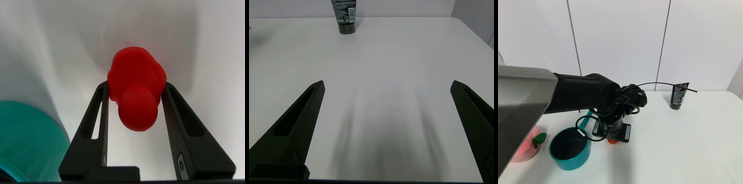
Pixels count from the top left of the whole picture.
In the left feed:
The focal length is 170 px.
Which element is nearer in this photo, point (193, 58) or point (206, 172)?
point (206, 172)

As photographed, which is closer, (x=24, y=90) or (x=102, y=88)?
(x=102, y=88)

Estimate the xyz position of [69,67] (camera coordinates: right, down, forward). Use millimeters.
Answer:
(-44, -20, 138)

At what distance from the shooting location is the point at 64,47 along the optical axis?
0.13 m

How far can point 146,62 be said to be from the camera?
3.99 inches

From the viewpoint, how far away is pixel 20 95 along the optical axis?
0.15 meters

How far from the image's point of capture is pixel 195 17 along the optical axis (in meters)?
0.12

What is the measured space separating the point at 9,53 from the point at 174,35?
0.14 meters

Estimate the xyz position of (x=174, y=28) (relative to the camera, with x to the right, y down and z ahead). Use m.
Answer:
(0.039, -0.047, 0.122)

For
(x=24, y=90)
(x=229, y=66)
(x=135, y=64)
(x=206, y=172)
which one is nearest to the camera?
(x=206, y=172)

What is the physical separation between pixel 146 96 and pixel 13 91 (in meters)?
0.12

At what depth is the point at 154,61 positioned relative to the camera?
0.10 meters

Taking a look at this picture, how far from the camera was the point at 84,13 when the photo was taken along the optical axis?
12.3 cm

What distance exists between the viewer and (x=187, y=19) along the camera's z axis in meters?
0.12

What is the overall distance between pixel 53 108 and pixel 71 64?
1.80 inches

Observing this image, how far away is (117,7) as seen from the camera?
4.74 inches

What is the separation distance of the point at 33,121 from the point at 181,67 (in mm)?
128

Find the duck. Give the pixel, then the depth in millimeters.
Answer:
[137,82], 101 millimeters
